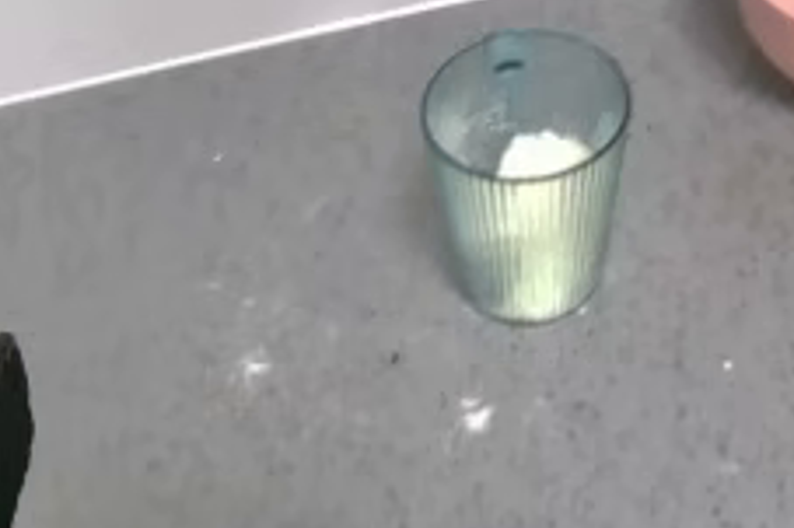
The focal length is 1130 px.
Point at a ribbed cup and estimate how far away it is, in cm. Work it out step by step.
Position in the image: (529, 96)
Opposite edges: (526, 33), (526, 323)
Size in the image = 323 - 33 = 290 px
Physical size ≈ 12.6 cm
Depth = focal length × physical size / size in the image = 1130 × 12.6 / 290 = 49.1 cm
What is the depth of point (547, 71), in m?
0.48
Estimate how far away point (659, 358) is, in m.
0.51
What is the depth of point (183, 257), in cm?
58.4
